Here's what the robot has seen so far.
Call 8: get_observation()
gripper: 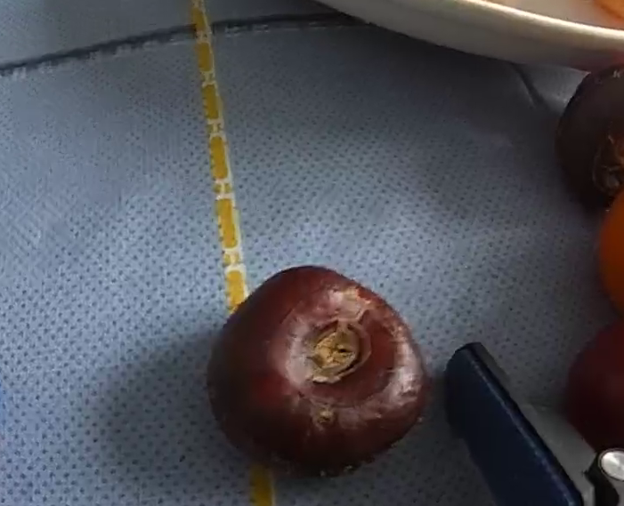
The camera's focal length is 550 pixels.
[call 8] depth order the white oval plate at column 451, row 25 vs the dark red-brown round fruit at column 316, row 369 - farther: The white oval plate
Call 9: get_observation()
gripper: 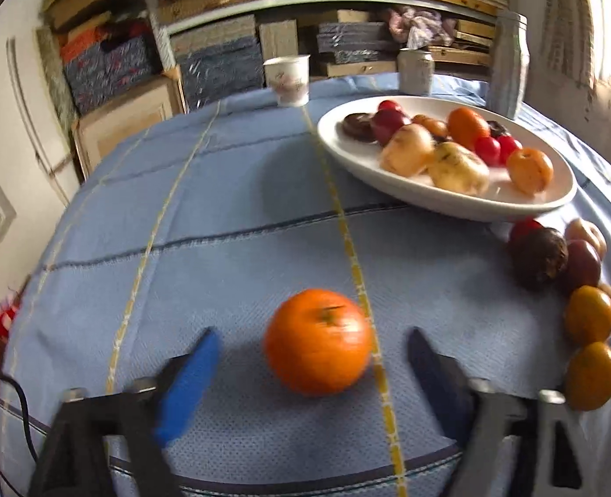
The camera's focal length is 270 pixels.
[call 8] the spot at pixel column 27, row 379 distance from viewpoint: 10.9 cm
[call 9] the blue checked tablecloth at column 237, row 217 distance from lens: 20.7 cm
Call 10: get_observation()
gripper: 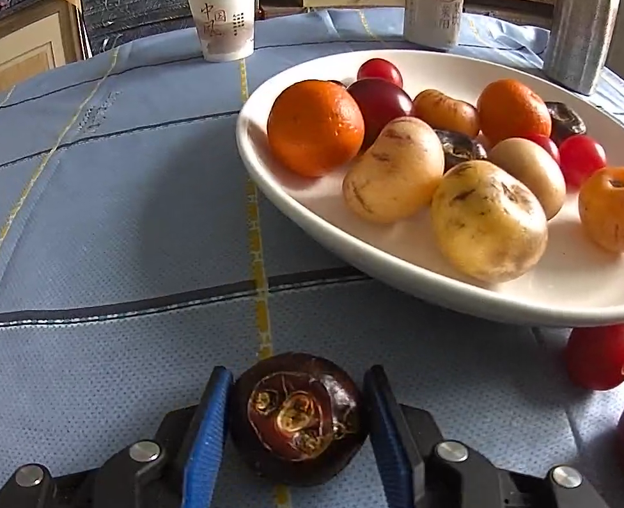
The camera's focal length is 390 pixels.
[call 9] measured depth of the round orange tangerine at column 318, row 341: 9.3 cm
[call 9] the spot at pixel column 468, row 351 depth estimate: 11.2 cm
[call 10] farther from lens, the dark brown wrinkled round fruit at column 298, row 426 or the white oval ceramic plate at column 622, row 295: The white oval ceramic plate
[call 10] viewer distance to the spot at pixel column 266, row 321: 14.6 cm
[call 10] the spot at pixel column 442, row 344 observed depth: 13.8 cm
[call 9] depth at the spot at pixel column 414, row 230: 17.4 cm
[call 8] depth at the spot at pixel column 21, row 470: 9.8 cm
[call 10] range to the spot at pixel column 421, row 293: 11.1 cm
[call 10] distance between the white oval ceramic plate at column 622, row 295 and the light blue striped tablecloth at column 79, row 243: 25.6 cm
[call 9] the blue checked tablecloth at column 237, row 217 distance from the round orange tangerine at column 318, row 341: 14.0 cm
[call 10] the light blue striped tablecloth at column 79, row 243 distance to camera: 17.8 cm
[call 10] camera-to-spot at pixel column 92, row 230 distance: 18.5 cm
